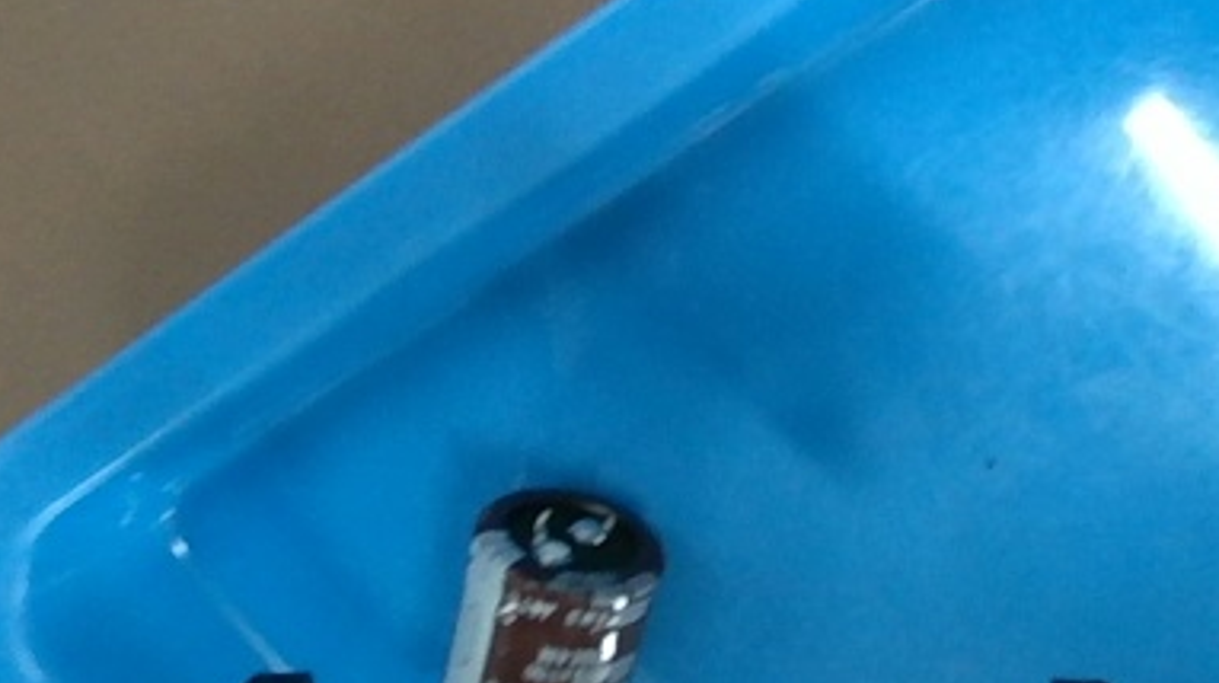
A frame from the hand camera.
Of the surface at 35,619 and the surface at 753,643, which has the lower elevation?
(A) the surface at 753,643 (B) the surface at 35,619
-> A
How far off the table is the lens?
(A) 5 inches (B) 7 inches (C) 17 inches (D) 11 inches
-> B
